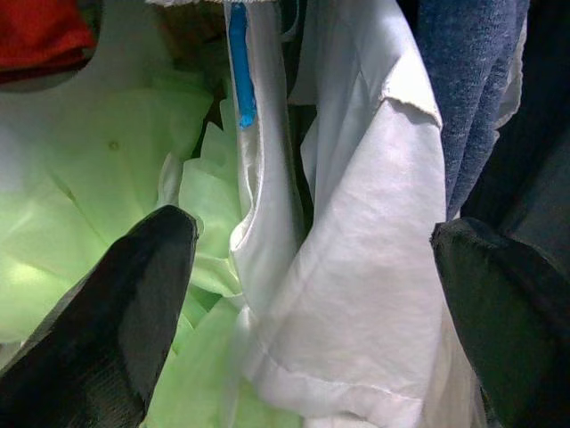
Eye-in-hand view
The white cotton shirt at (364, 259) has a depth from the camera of 13.5 cm.
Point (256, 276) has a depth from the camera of 24.5 cm.
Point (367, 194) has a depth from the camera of 12.8 cm.
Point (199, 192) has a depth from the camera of 26.1 cm.
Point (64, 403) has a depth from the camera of 5.1 cm.
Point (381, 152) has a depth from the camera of 12.5 cm.
